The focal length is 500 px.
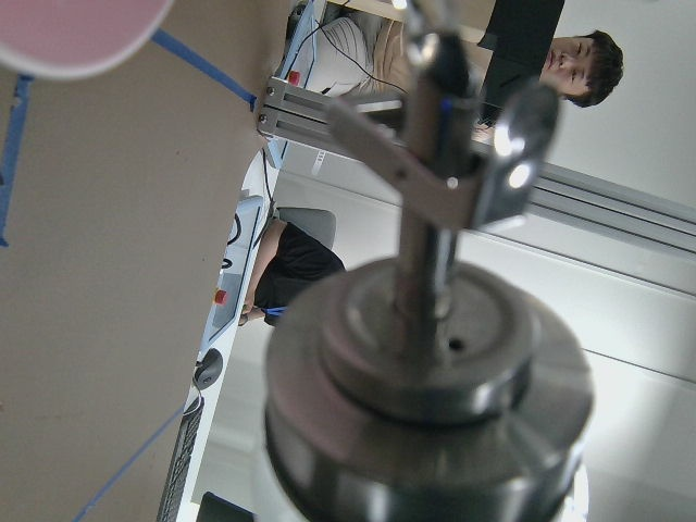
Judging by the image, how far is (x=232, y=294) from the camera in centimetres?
107.0

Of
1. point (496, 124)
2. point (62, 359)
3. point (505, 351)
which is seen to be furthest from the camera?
point (62, 359)

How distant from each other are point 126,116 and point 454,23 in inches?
10.79

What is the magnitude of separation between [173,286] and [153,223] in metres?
0.107

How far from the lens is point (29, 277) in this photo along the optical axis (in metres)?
0.274

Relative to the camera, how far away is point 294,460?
0.418ft

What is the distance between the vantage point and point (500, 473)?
115 mm

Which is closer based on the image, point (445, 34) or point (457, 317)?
point (445, 34)

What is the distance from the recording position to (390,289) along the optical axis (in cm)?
14.1

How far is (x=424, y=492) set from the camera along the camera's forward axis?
0.112 metres

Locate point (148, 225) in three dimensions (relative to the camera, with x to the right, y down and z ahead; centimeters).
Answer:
(-16.0, -2.7, 40.2)

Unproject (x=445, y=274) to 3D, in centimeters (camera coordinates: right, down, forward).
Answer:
(2.4, 0.4, 12.7)

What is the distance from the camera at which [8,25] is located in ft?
0.240

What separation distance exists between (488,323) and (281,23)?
0.548m

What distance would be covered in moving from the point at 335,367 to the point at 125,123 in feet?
0.871

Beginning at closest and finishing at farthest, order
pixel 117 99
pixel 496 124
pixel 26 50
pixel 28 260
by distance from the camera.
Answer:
pixel 26 50, pixel 496 124, pixel 28 260, pixel 117 99

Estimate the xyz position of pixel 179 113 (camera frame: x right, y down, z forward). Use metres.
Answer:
(-0.133, -0.115, 0.396)

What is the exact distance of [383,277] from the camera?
0.479 ft

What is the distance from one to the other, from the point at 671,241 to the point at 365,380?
591mm

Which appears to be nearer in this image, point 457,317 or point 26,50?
point 26,50

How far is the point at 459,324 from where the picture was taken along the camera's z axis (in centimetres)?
13.3

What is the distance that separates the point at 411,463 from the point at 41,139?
24.0 cm

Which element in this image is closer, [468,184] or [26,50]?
[26,50]
